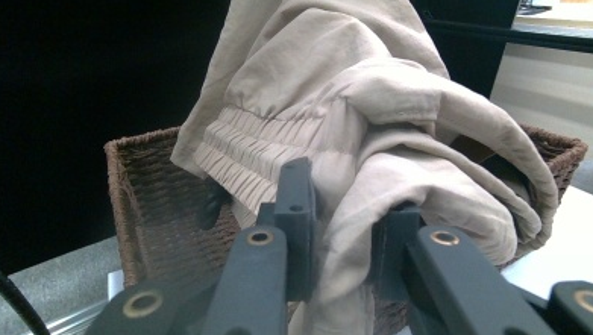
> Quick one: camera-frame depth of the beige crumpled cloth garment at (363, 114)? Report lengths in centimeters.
9.9 centimeters.
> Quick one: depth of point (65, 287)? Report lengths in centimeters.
127.0 centimeters.
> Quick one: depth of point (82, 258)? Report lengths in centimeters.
139.5 centimeters.
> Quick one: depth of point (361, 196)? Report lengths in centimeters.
8.4 centimeters.
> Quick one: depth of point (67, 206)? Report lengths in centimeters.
111.3 centimeters.
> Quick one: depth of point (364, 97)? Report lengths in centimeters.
9.5 centimeters.
